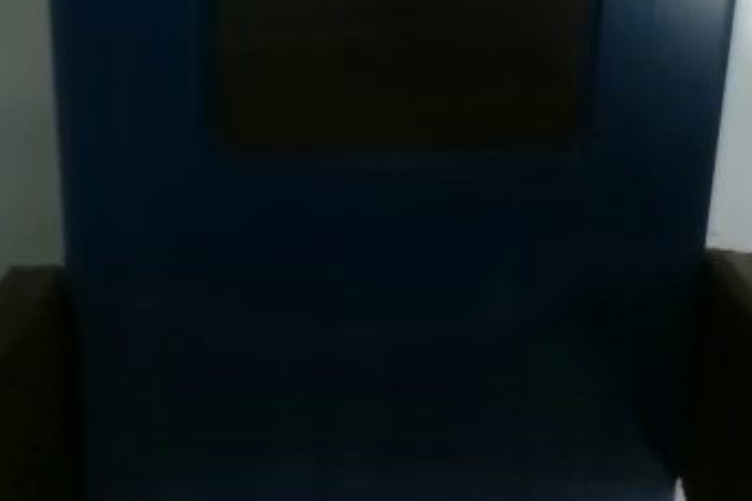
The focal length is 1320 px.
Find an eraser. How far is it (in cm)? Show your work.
Pixel: (389, 188)
Endpoints: (62, 161), (713, 161)
Span in the image = 713 - 62 = 651 px
Actual span ~ 5.2 cm
Distance from the camera = focal length * actual span / span in the image = 1320 * 5.2 / 651 = 10.5 cm
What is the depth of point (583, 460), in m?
0.115
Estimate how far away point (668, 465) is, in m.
0.116
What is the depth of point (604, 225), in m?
0.108
